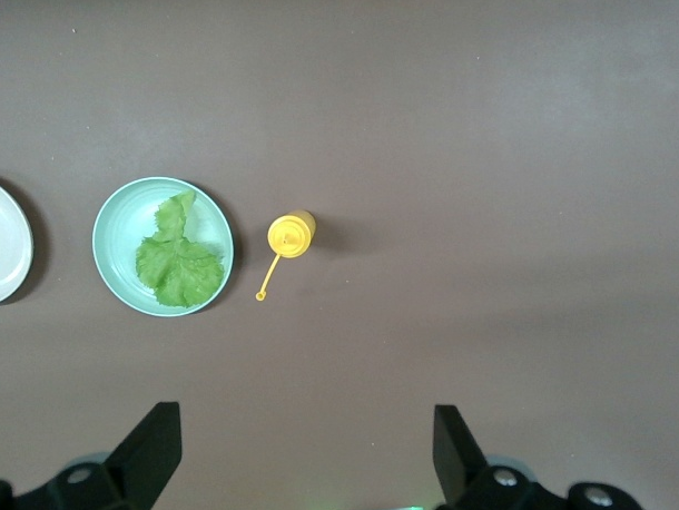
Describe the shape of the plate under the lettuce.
Round
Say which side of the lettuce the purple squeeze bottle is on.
The squeeze bottle is yellow, not purple, and it is to the right of the lettuce.
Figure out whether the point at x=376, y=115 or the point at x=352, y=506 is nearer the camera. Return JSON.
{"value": "point at x=376, y=115"}
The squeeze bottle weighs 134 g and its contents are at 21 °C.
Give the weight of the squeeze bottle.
134 g
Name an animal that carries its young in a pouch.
A wombat carries its young in a pouch.
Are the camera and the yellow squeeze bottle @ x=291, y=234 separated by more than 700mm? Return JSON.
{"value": false}
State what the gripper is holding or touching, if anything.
The gripper isn't holding or touching anything.
